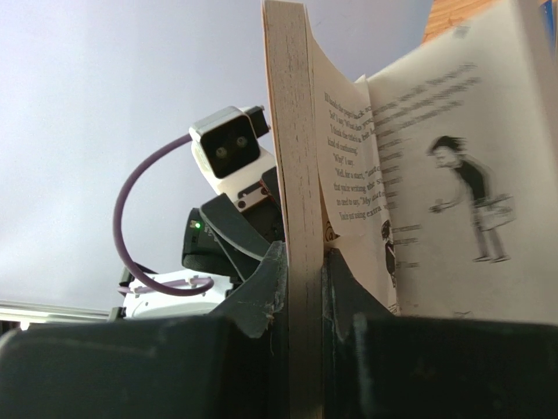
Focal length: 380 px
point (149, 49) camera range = 0.742 m
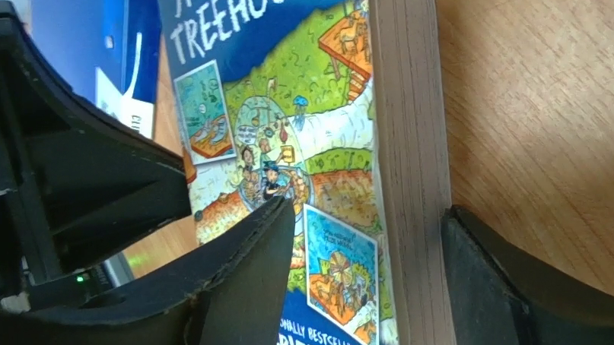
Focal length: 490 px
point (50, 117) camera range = 0.181 m
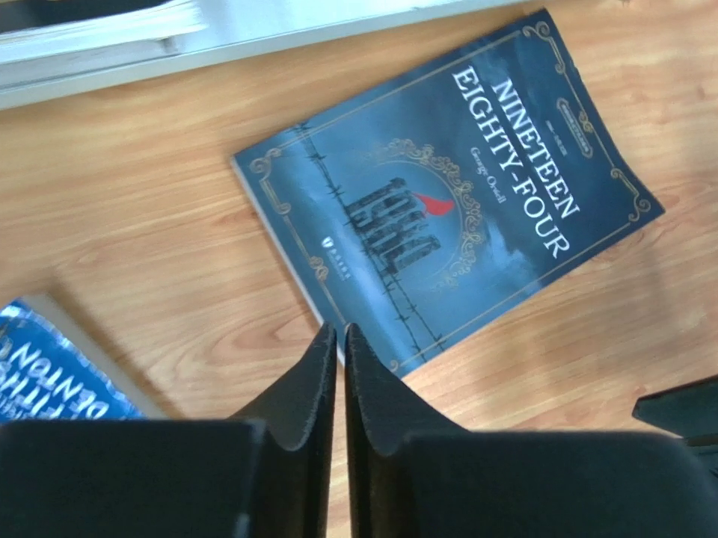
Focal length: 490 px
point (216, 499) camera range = 0.030 m
